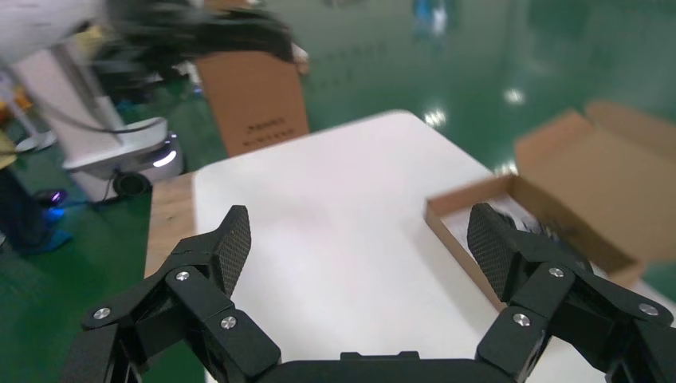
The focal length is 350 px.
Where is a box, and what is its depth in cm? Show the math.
Location: (249, 80)
Opposite edges: (211, 108), (299, 82)
Size in the image = √((299 − 211)² + (108 − 82)²) = 92 px
Real size ≈ 43.9 cm
Distance from the camera = focal length × real size / size in the image = 350 × 43.9 / 92 = 167.0 cm
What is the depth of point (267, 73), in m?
1.57
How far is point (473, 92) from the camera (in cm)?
283.0
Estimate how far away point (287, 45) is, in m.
0.30
